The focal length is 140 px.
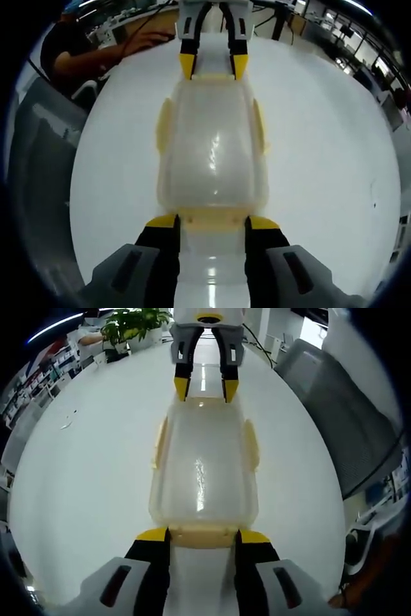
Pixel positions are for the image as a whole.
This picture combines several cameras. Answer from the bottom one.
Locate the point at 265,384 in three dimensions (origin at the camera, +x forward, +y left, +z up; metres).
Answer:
(0.254, -0.149, 0.195)

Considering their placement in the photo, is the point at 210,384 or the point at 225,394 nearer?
the point at 225,394

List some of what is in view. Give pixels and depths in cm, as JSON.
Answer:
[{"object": "end latch", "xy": [202, 535], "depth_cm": 10.4}, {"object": "container", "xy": [204, 468], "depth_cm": 14.3}]

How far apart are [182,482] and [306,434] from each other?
0.224m

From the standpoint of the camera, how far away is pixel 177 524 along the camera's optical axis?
0.366 feet

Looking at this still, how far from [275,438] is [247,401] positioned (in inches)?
3.47

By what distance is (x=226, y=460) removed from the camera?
147 mm

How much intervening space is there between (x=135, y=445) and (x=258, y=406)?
0.685 ft

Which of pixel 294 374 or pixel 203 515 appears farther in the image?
pixel 294 374

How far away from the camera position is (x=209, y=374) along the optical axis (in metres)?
0.259

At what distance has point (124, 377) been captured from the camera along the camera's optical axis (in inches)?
11.00

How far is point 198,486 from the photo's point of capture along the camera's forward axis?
0.443 feet

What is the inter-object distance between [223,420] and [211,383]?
0.121 metres

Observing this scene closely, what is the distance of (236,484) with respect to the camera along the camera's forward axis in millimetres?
136

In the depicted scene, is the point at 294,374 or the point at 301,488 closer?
the point at 301,488

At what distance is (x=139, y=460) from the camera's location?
158mm

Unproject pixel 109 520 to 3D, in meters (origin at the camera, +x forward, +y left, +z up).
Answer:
(0.122, 0.108, -0.063)

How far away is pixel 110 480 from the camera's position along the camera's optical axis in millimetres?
144
